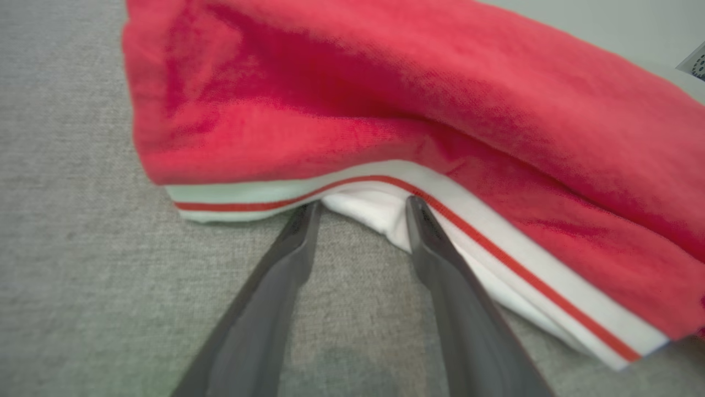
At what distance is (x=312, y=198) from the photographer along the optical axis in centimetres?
9.2

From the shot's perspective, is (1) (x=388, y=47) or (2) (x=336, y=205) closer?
(1) (x=388, y=47)

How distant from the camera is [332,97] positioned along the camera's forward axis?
0.08 m

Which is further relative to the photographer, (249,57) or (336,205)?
(336,205)

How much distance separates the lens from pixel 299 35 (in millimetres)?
65

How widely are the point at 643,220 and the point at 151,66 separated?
0.14m

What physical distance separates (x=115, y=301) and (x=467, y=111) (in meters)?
0.11

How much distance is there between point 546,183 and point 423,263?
4.6cm

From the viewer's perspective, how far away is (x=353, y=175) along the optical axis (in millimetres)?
93

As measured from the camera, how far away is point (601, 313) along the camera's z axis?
0.08 meters

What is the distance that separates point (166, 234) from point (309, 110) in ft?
0.20

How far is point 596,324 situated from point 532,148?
0.06m

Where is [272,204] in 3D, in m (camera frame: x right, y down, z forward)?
(-0.025, 0.005, 0.085)

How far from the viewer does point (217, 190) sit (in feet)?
0.26

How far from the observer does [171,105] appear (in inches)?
2.76

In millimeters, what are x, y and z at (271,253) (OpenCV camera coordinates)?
(-23, 18, 76)

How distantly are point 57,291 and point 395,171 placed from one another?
0.346 ft

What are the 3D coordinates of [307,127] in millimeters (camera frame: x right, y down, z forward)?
(-13, -18, 79)

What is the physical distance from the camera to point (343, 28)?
6.4 centimetres

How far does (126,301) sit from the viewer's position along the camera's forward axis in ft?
0.23
